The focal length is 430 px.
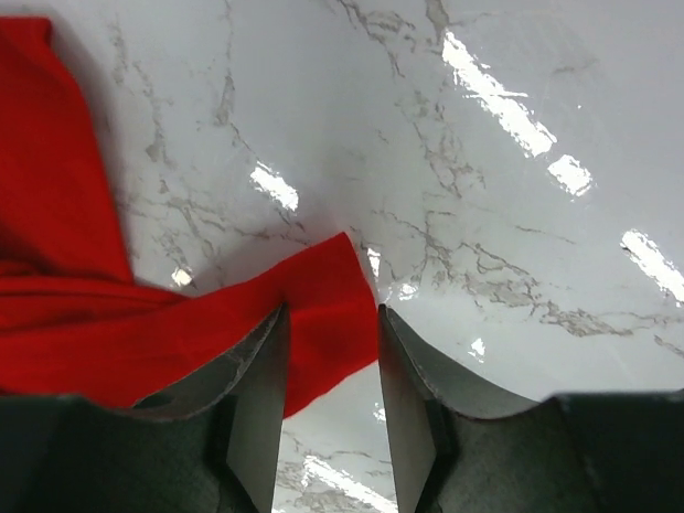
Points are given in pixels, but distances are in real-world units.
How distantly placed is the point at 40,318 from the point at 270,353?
0.396ft

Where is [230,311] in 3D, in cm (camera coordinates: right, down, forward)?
(-4.3, 2.1, 16.6)

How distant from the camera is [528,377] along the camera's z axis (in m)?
0.178

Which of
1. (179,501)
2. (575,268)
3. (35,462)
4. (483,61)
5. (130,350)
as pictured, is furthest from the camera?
(130,350)

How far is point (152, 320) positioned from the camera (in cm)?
16.9

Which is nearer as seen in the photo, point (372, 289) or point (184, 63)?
point (184, 63)

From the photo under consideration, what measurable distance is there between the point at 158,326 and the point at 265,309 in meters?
0.045

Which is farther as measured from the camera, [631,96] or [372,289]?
[372,289]

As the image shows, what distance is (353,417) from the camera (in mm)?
200

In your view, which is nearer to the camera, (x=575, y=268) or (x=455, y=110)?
(x=455, y=110)

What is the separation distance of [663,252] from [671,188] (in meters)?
0.023

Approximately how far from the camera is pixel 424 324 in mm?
169

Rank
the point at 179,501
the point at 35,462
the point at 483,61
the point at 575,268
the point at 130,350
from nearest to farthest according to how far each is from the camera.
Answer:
1. the point at 35,462
2. the point at 179,501
3. the point at 483,61
4. the point at 575,268
5. the point at 130,350

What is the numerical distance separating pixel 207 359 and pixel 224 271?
0.126 feet

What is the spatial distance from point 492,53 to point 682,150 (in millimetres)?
65

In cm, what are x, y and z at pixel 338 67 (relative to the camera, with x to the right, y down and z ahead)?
(-0.1, -5.5, 12.5)

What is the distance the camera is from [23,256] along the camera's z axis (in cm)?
16.0

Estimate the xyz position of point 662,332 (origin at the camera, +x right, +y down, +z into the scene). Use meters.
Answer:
(0.120, 0.029, 0.161)

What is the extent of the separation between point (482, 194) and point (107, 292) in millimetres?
143

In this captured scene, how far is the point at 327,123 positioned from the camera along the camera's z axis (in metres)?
0.133

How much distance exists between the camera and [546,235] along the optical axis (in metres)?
0.146

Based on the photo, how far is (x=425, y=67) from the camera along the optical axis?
123 mm

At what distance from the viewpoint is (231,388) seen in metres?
0.080
